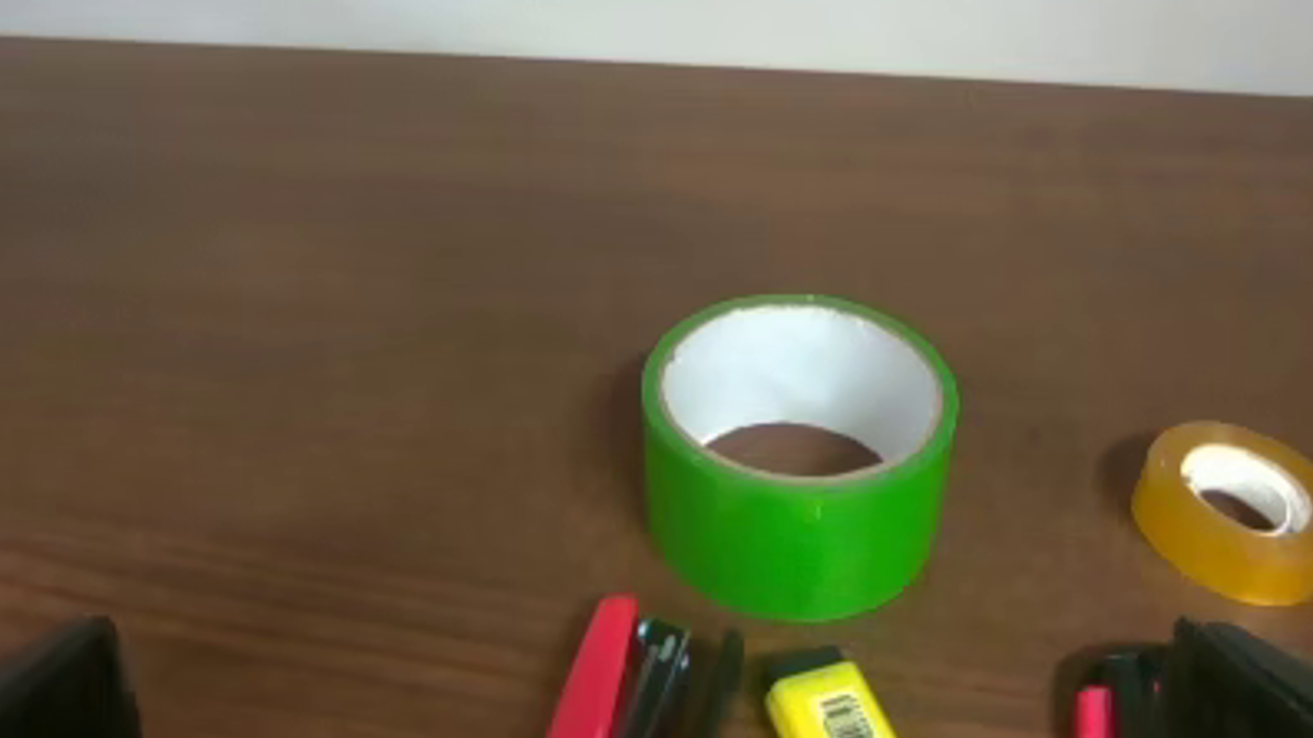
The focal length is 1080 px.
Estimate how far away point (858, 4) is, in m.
0.595
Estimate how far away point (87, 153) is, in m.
0.543
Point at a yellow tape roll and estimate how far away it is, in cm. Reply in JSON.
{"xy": [1218, 464], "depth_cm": 32.4}
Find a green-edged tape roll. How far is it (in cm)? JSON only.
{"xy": [802, 547], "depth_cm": 27.9}
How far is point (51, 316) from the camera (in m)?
0.423
